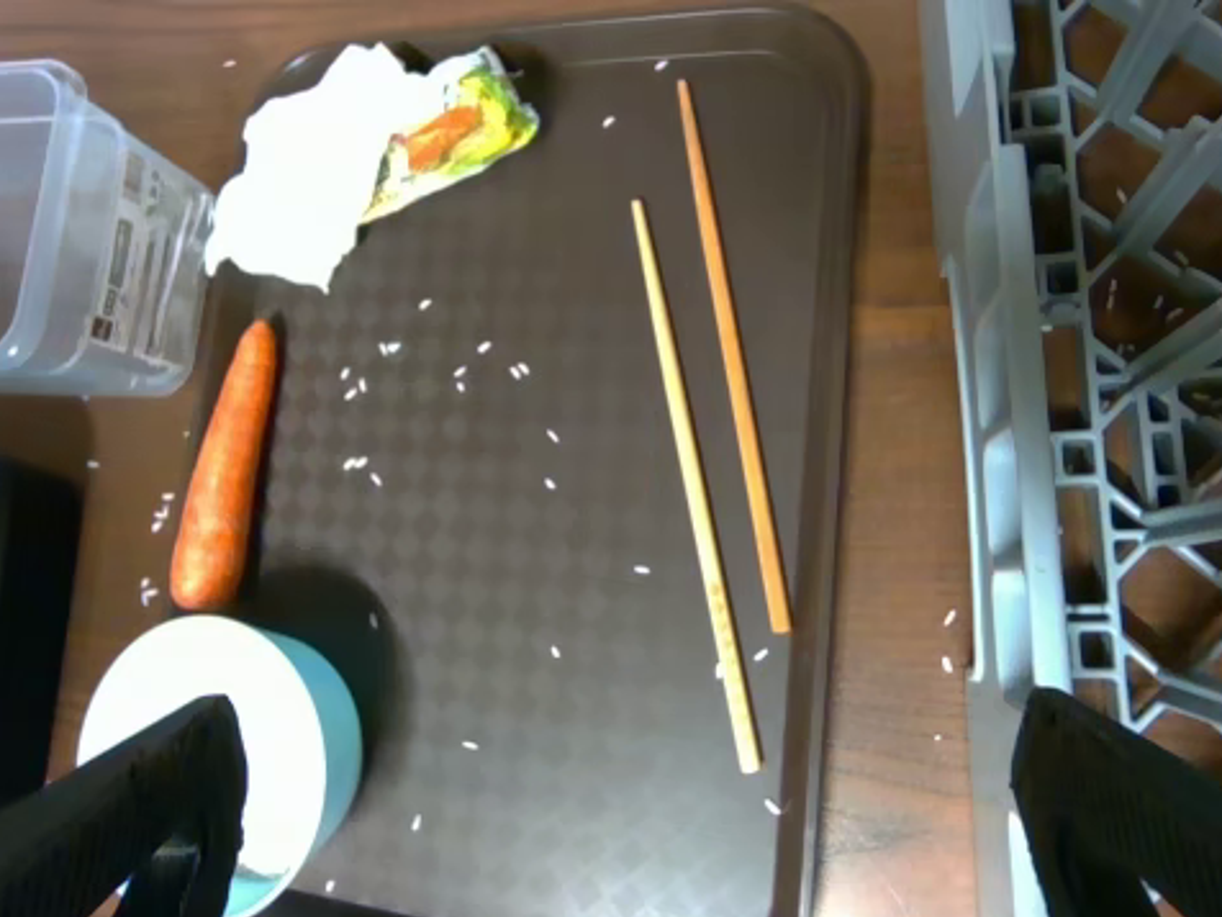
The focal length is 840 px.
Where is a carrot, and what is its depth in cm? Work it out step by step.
Location: (209, 563)
Endpoints: (198, 459), (258, 471)
Size in pixels = √((258 - 198)² + (471 - 459)²) = 61 px
True size ≈ 2.6 cm
Distance = focal length × true size / size in pixels = 840 × 2.6 / 61 = 35.8 cm
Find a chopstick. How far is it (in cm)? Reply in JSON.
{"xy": [738, 705], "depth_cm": 32.2}
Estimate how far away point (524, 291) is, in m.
0.373
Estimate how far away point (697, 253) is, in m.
0.355
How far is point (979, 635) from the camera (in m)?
0.274
